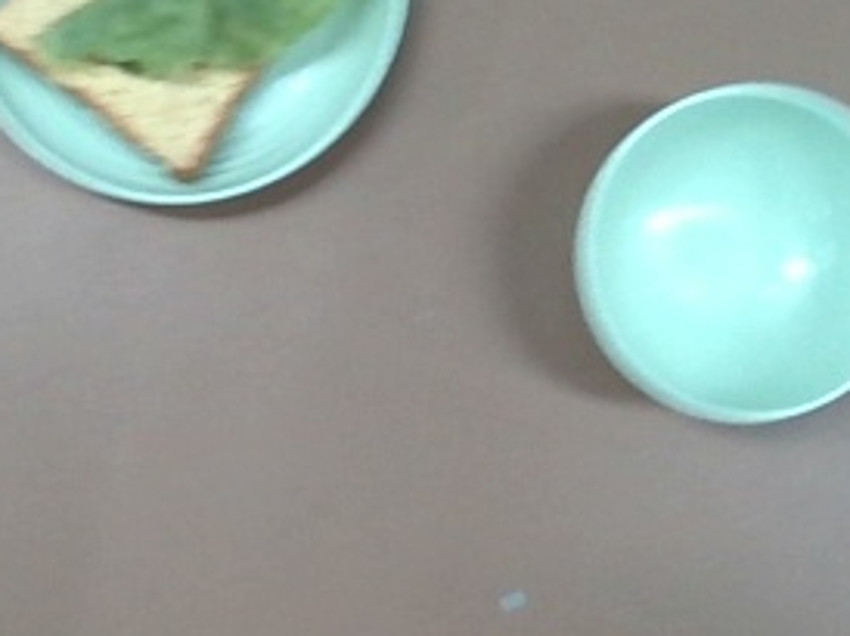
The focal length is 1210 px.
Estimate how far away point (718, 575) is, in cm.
53.3
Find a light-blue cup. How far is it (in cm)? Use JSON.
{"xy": [752, 243], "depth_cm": 52.0}
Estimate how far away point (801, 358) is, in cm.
50.5
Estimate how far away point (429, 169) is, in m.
0.54
